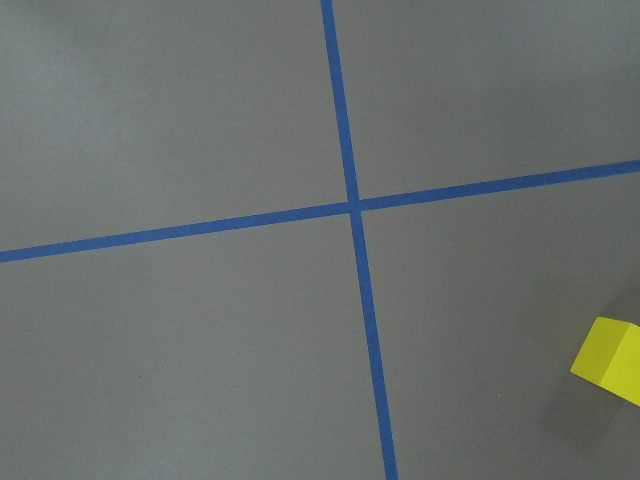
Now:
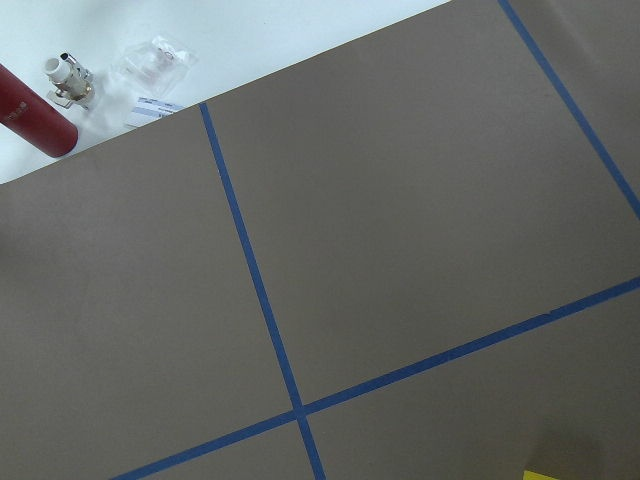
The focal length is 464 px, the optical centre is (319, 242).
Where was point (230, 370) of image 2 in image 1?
[282, 145]
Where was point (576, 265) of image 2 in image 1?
out of view
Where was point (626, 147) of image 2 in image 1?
out of view
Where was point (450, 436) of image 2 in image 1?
[521, 264]
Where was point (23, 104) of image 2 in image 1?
out of view
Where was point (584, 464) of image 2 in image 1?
out of view
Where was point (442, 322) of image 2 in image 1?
[545, 140]
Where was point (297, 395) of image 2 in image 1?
[355, 188]
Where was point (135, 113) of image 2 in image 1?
out of view
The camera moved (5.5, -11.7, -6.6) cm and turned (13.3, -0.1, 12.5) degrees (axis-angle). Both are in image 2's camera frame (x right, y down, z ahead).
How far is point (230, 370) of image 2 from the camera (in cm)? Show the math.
In image 1: (282, 145)
Lens distortion: small
Corrected for the turn = (282, 145) rotated by (-13.3, 0.1, -12.5) degrees = (275, 263)
Shift in y = 263 - 370 = -107 px
Pixels from centre = 263 - 242 = 21 px
Depth = (focal length · move down - pixels from centre · move ahead) / shift = (464 · (-11.7) - 21 · (-6.6)) / (-107) = (-5428.8 - (-138.6)) / (-107) = -5290.2 / (-107) = 49.4 cm
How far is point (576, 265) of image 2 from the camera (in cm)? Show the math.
In image 1: out of view, so can't triangulate
Estimated depth ≈ 47.5 cm
